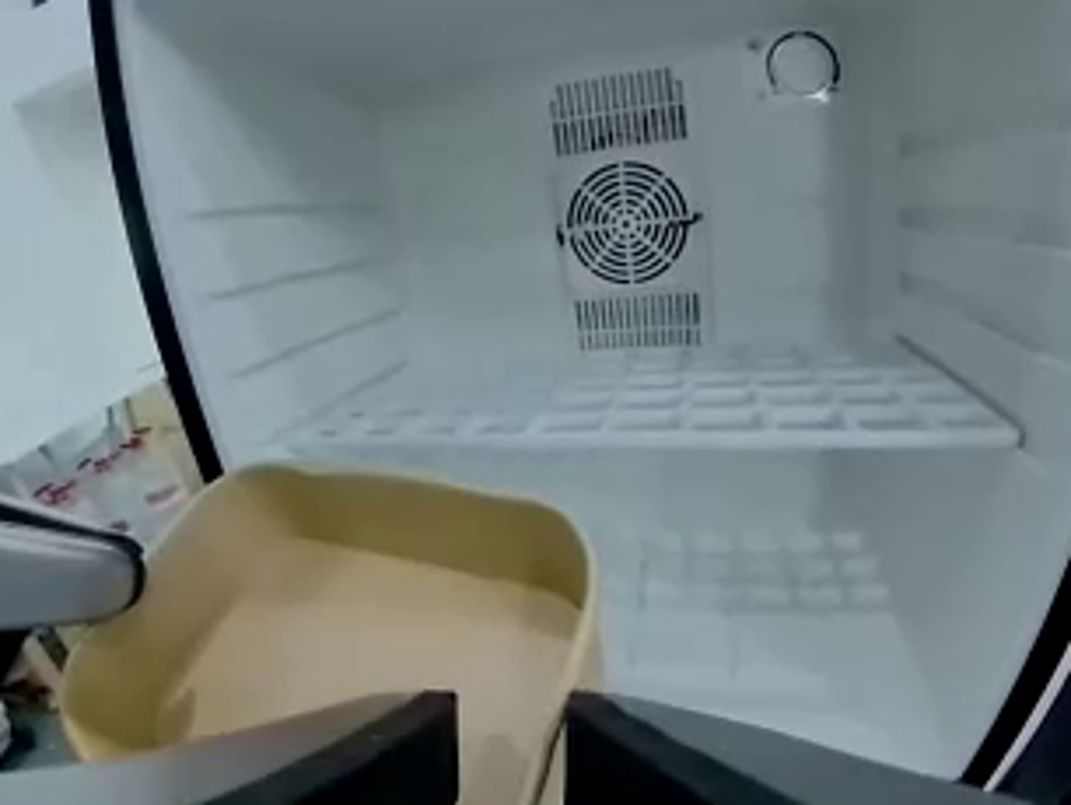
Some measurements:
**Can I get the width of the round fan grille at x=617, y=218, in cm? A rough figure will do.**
8

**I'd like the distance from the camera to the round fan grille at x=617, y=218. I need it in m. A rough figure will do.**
0.33

